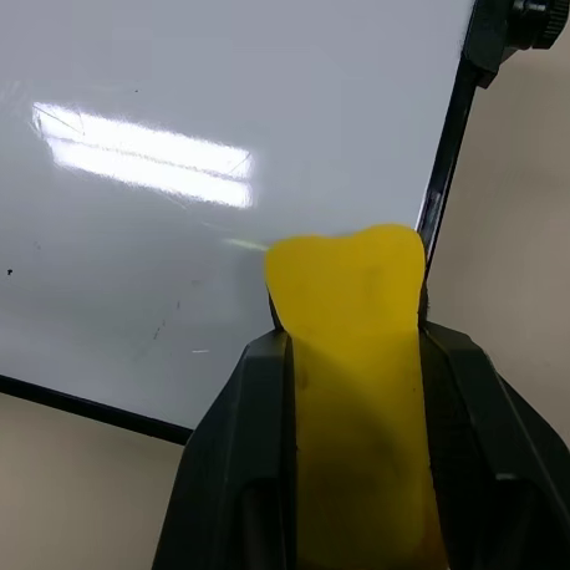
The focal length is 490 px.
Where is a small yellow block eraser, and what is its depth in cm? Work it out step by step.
Position in the image: (355, 372)
Edges: (343, 236), (366, 569)
Apparent size = sqrt((366 - 343)^2 + (569 - 236)^2) = 334 px
True size ≈ 6.1 cm
Depth = focal length * true size / apparent size = 490 * 6.1 / 334 = 8.9 cm
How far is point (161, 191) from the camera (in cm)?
11.8
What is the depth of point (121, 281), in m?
0.116
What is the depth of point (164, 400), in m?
0.112
